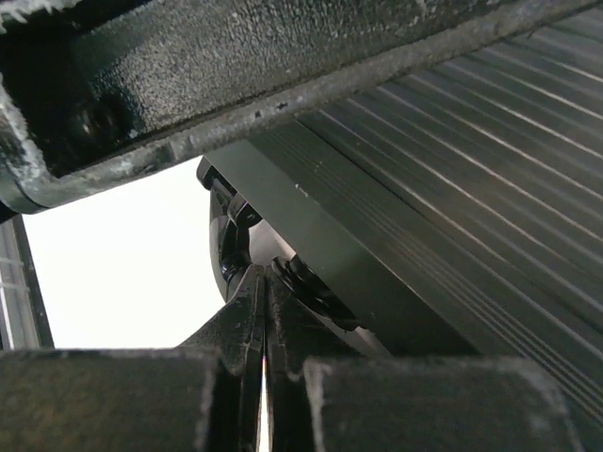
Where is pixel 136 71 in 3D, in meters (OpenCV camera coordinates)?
(-0.025, -0.023, 0.059)

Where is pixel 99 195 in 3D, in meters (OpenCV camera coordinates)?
(-0.141, -0.021, 0.272)

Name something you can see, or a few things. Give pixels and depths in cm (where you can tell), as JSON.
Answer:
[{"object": "black fitting", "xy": [235, 231]}, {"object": "ribbed lid", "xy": [527, 180]}, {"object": "black textured bar", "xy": [179, 85], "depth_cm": 6.0}]

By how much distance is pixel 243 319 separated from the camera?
9.2cm

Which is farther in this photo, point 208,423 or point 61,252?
point 61,252

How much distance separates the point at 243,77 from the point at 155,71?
0.013m

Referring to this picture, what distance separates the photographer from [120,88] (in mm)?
59

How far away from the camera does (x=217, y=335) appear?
0.082 meters

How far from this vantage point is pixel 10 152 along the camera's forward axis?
5.2 cm

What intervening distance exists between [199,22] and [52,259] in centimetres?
28.1

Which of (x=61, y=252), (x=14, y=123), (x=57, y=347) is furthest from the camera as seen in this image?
(x=61, y=252)

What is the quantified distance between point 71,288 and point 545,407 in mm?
288

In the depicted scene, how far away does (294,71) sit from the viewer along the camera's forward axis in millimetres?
60

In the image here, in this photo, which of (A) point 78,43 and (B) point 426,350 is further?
(B) point 426,350

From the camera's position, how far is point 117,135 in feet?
0.197

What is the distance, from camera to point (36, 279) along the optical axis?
29.5 cm

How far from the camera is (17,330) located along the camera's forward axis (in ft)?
0.946

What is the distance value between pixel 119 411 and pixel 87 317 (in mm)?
252
